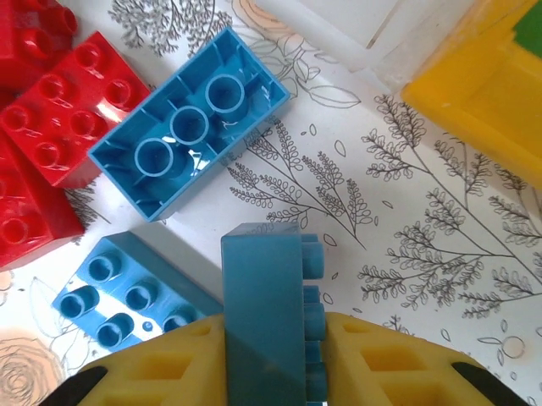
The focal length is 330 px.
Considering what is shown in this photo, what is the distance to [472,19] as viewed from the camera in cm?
8.1

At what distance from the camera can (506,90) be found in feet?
0.295

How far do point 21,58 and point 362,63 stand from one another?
0.108 meters

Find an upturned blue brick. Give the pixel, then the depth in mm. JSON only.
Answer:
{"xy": [190, 131], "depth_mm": 117}

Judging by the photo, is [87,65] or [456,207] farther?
[456,207]

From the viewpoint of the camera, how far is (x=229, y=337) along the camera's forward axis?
0.076 m

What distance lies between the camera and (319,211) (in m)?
0.133

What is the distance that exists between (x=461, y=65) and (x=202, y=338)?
9.7 cm

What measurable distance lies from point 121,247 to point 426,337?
123 mm

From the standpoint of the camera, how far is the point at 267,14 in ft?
0.432

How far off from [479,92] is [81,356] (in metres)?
0.171

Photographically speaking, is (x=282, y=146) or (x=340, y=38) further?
(x=282, y=146)

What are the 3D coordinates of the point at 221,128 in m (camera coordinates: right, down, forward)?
(-0.019, -0.027, 0.122)

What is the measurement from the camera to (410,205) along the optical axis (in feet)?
0.434

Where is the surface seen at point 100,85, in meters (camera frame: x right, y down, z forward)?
(-0.060, -0.041, 0.113)

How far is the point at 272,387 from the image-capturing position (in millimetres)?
76

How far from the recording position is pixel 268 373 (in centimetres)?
7.6
